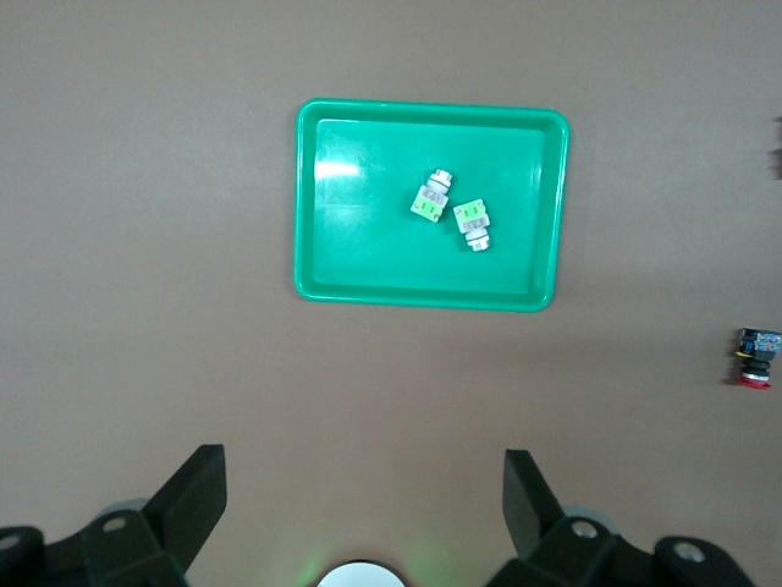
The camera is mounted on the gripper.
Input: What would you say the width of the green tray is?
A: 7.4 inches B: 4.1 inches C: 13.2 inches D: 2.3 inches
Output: C
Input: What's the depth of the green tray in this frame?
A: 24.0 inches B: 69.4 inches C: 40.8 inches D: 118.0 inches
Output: A
